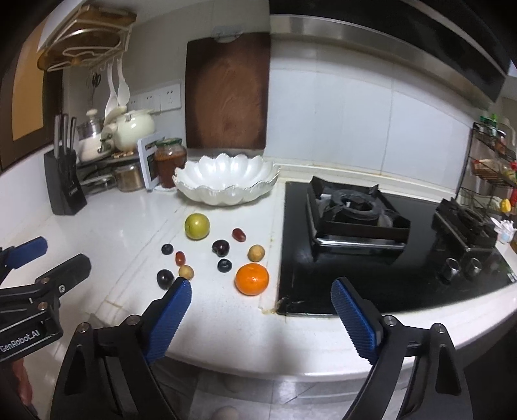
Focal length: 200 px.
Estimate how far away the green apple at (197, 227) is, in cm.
36.3
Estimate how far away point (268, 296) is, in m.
0.260
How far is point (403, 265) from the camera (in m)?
0.294
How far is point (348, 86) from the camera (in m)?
0.462
